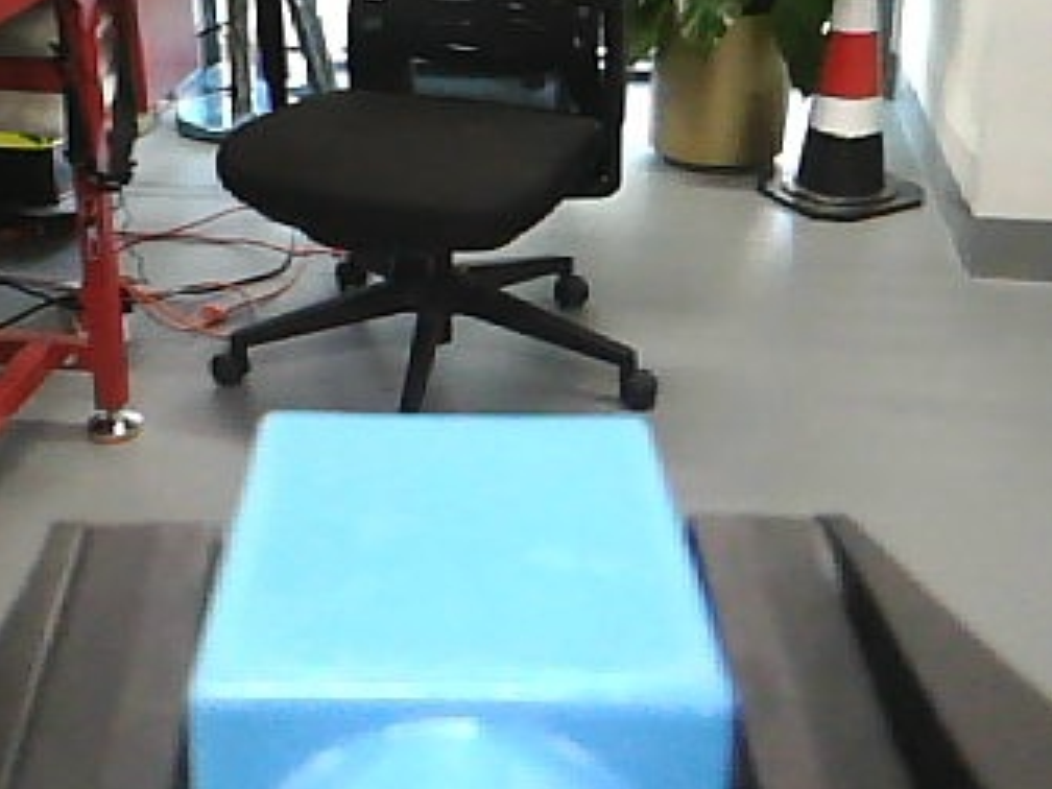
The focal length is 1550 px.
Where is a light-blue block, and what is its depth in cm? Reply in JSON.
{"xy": [461, 715], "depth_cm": 8.2}
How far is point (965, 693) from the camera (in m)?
0.086
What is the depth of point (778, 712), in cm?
8.8
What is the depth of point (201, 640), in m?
0.090
